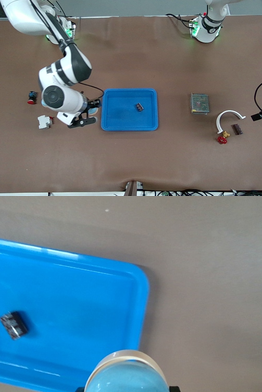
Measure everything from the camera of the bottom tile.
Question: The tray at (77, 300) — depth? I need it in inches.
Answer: 14 in

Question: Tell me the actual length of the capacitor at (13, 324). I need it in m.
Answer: 0.04 m

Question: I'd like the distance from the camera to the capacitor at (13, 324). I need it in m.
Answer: 0.35 m

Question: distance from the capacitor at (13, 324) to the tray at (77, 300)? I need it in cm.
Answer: 12 cm

